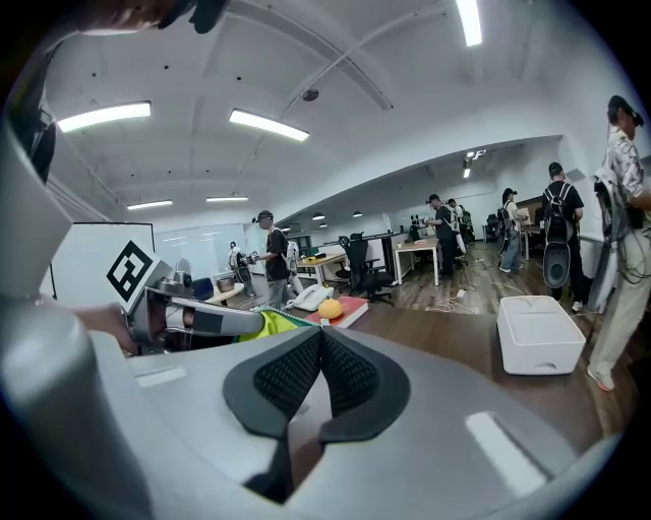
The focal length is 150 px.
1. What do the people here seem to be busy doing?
Possibly practising or recording handling tasks with grippers
2. Looking at this photo, would you say the point at pixel (267, 325) is nearer to the camera than point (417, 297)? (Y/N)
Y
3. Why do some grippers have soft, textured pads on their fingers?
To grip objects without slipping
4. How much distance lies between point (446, 168) and the point at pixel (267, 325), point to point? (Unit: metres) Roughly is fine. Number only.
6.0
5. Report the point-to-point distance between point (457, 341) and point (417, 297). (Unit: metres) Roughly is fine. Number only.
2.2
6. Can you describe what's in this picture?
A wide fisheye view past a gripper with dark textured jaws shows a table with several objects on it and a large white-walled workspace where people wearing caps stand near desks and equipment.
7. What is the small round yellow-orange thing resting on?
A red, book-like object
8. Estimate the camera's range to point (457, 341). (Unit: metres) Roughly is fine. Number only.
0.3
